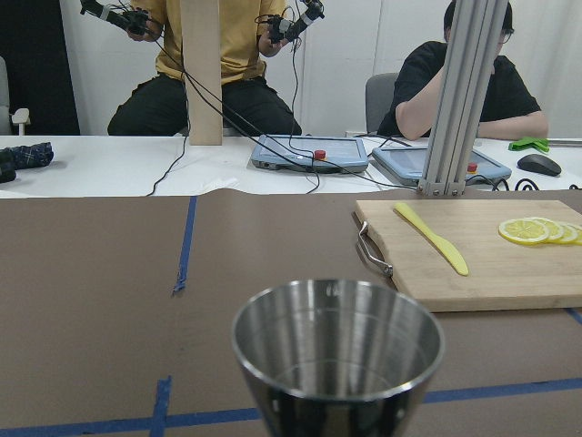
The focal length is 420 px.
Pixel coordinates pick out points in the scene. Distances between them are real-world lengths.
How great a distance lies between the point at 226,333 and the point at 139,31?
4.285ft

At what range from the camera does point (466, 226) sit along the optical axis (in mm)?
560

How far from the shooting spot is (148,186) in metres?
0.940

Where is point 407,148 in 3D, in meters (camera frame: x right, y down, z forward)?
(0.321, -0.199, 1.166)

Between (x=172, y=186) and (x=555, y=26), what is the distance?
2358mm

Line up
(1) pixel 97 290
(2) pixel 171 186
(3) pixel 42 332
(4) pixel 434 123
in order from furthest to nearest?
(2) pixel 171 186 → (4) pixel 434 123 → (1) pixel 97 290 → (3) pixel 42 332

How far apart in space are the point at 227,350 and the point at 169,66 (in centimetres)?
141.1

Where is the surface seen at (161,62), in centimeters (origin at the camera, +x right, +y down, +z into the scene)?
(-48.3, -58.8, 156.8)

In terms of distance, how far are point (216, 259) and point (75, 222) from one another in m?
0.214

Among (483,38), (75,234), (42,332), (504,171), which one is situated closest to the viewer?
(42,332)

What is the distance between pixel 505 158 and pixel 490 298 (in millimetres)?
944

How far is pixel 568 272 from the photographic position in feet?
1.545

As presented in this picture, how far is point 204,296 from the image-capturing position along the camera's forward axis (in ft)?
1.419

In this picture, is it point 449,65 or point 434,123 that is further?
point 434,123

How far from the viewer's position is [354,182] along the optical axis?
39.82 inches

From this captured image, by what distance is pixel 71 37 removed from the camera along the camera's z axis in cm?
215.4

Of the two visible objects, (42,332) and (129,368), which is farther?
(42,332)

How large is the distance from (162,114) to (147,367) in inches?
46.47

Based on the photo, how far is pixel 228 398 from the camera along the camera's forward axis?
0.323 meters

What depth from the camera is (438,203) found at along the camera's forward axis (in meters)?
0.623

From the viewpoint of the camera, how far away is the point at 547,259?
1.616ft

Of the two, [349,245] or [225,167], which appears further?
[225,167]

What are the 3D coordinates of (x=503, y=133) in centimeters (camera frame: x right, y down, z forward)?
(70.2, -29.0, 140.1)
